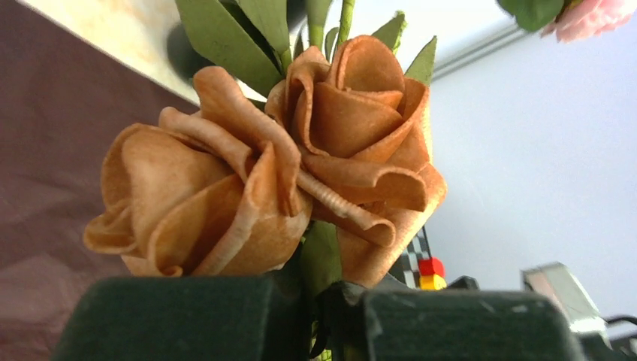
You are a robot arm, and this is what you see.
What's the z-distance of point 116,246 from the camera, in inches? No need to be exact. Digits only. 3
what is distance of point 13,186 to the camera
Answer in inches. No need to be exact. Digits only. 10
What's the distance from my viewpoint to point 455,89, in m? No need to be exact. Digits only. 0.82
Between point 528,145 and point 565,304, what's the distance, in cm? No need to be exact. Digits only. 64
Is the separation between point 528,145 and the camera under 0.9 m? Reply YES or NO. YES.
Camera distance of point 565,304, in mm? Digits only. 184
